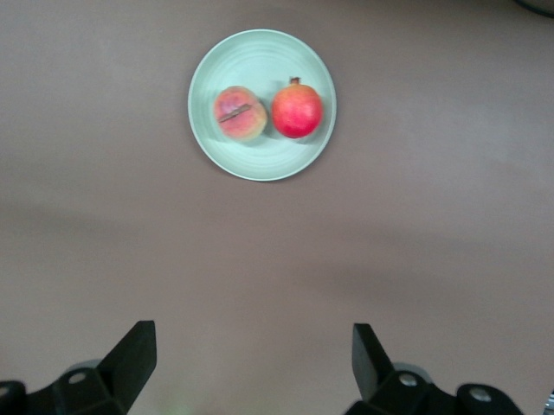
To center on the fruit at <297, 105>, the arm must translate right.
The remaining forward travel before the fingers are even with the fruit at <297, 105> is 0.325 m.
